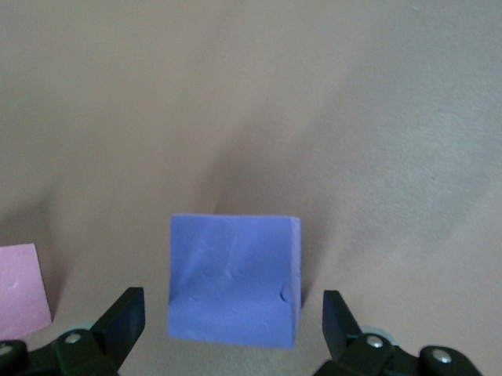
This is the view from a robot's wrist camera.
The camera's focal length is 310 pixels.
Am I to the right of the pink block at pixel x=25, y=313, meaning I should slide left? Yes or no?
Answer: Yes
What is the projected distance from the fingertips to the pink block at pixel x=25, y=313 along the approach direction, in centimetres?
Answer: 4.5 cm
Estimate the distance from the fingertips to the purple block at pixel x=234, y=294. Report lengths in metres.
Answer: 0.029 m
